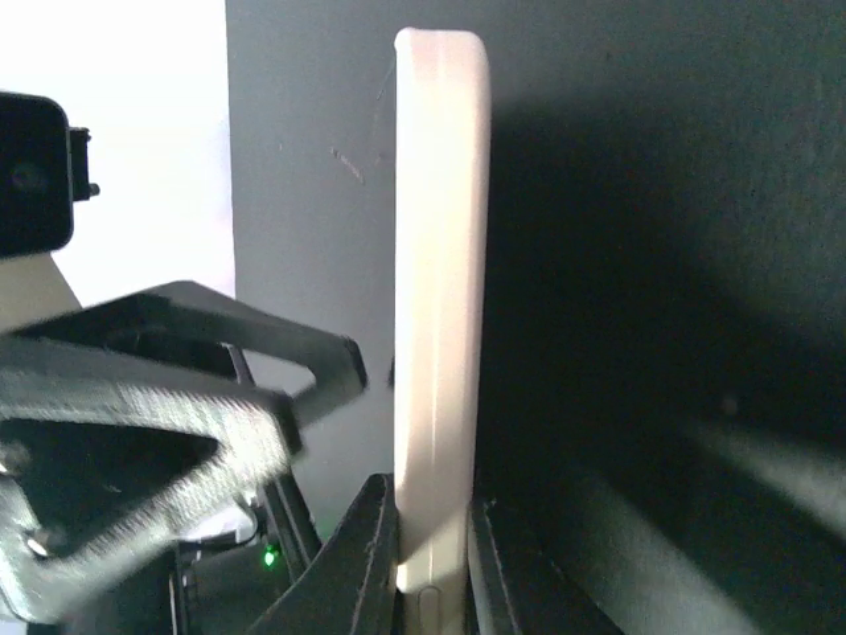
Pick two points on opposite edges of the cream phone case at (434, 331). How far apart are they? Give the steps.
Actual size ≈ 1.1 cm
Opposite edges: (396, 331), (480, 332)
Size in pixels = √((480 - 396)² + (332 - 331)²) = 84 px
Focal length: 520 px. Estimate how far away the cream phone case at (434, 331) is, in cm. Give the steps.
Distance = focal length · actual size / size in pixels = 520 · 1.1 / 84 = 6.8 cm
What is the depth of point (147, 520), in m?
0.114
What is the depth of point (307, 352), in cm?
14.1
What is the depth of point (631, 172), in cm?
8.7
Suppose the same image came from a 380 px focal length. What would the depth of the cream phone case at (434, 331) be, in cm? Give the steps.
Distance = focal length · actual size / size in pixels = 380 · 1.1 / 84 = 5.0 cm
